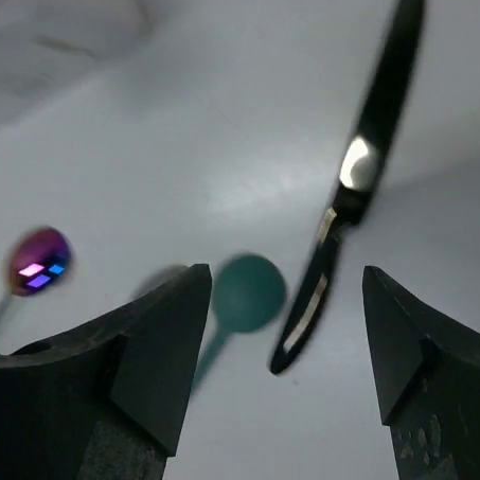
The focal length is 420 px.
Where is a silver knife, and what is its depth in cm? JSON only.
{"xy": [362, 166], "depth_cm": 19.4}
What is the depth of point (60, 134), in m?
0.25
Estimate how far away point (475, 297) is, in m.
0.19
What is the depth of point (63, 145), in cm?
25.6
